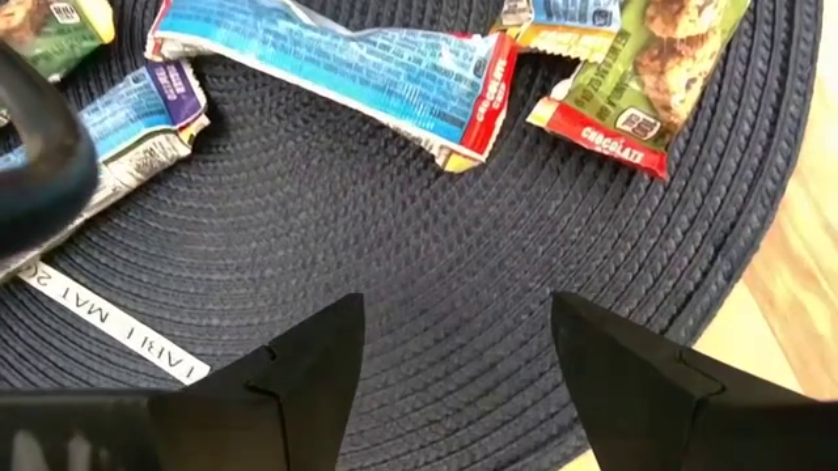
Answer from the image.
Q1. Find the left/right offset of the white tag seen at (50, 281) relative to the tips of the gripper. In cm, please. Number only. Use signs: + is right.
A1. -15

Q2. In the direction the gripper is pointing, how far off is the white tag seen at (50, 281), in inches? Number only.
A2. 2

